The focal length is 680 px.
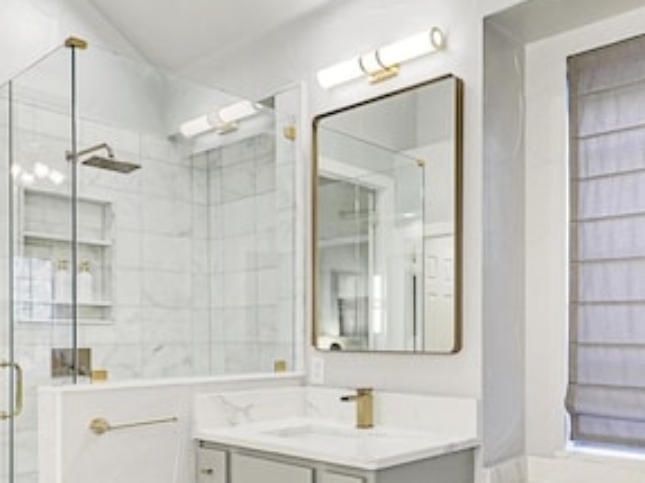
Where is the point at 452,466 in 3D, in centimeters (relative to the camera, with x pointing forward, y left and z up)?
(219, -44, -76)

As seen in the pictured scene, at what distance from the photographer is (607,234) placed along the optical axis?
235 centimetres

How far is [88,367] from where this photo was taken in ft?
8.05

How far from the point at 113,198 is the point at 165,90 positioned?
0.50 meters

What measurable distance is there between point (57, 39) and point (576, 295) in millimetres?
2700

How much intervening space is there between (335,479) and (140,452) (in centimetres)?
76

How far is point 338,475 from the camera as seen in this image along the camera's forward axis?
1998 millimetres

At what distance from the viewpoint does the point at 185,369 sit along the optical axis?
2698 millimetres

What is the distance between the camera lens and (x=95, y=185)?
2.74 m

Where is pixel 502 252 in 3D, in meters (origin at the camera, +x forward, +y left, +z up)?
(2.44, -0.66, -0.05)

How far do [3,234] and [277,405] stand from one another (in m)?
1.31

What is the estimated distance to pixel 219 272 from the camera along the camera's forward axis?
294cm

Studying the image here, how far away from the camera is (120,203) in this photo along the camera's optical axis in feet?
9.04

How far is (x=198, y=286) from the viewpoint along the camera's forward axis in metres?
2.89

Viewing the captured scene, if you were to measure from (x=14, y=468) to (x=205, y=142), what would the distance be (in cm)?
149

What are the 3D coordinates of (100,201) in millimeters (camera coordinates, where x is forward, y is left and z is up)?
(2725, 817, 132)

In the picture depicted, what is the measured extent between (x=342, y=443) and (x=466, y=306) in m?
0.65

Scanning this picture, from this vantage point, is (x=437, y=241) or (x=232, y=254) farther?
(x=232, y=254)

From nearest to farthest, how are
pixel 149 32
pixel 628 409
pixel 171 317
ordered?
pixel 628 409 < pixel 171 317 < pixel 149 32

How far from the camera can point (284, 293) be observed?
3.03 m

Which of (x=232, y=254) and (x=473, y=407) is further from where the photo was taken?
(x=232, y=254)

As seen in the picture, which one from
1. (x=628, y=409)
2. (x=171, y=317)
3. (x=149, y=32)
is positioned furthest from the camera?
(x=149, y=32)

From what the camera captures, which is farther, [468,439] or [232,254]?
[232,254]
